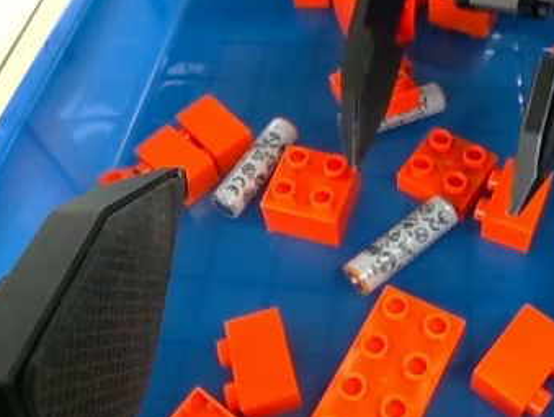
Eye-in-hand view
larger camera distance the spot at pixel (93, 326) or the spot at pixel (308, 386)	The spot at pixel (308, 386).
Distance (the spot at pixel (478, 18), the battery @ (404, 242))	122 millimeters.
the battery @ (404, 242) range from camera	225 millimeters.
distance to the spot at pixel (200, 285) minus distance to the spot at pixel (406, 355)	38 millimeters.
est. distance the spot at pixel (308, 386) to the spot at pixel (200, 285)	55 millimeters.
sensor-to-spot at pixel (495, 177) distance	234 millimeters.
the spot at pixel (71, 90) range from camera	247 millimeters.
